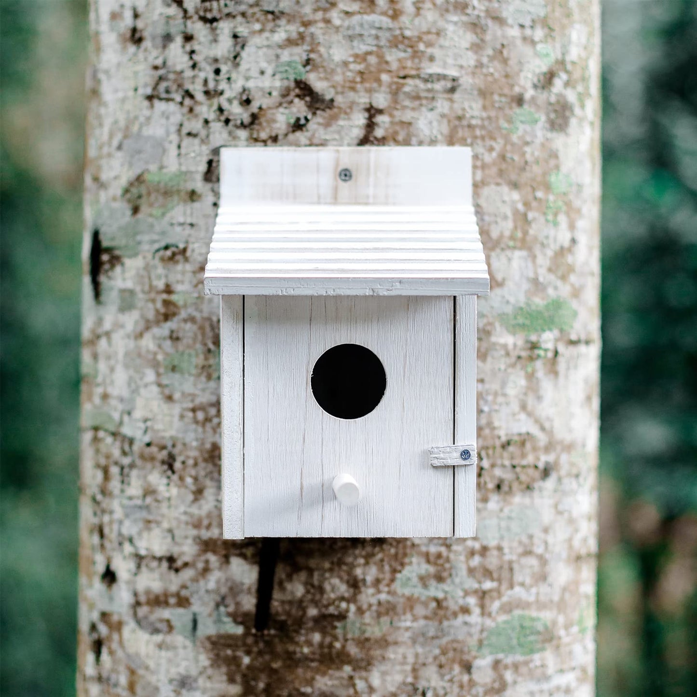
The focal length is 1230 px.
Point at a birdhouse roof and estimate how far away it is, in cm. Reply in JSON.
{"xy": [346, 222], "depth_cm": 59.6}
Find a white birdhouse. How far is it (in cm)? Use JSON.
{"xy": [347, 342], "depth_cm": 58.8}
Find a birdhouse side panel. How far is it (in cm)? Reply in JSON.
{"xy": [467, 413], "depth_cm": 58.9}
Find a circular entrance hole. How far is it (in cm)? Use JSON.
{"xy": [348, 381], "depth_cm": 60.2}
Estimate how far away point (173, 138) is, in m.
0.614
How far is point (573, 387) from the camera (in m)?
0.633
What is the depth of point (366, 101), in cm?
60.0
